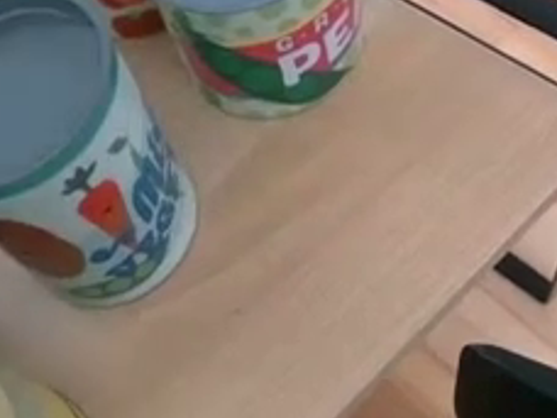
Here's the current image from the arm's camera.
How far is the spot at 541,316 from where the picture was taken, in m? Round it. 0.38 m.
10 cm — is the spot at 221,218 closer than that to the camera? Nope.
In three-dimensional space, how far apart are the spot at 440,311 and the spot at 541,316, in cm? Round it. 16 cm.
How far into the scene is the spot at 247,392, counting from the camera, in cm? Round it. 24 cm.
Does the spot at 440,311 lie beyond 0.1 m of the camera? Yep.
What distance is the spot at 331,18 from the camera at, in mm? 247 mm.
